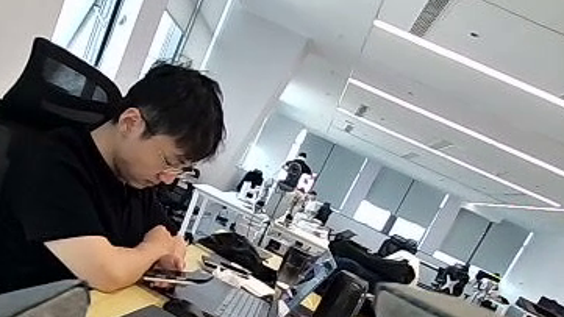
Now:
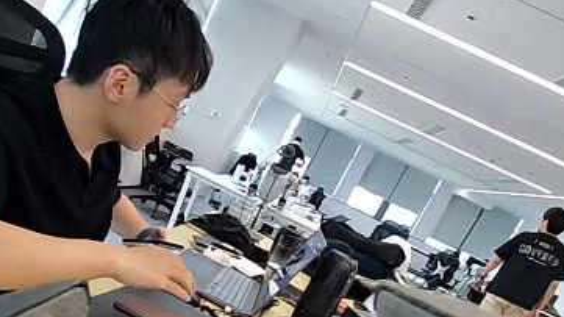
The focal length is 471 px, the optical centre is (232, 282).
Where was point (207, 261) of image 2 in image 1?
[216, 282]
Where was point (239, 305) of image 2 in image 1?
out of view
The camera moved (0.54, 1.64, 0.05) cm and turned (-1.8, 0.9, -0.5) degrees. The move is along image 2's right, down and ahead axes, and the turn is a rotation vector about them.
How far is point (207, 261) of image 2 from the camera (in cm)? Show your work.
Match in image 1: (216, 282)
Lens distortion: small
Without the rotation = (216, 282) rotated by (1.8, -0.9, 0.5) degrees = (209, 267)
Disparity in y = 267 - 261 = 6 px, too small to triangulate
Depth ~ 132.6 cm
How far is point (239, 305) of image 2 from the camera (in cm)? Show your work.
Match in image 1: out of view, so can't triangulate
Depth ~ 108.6 cm
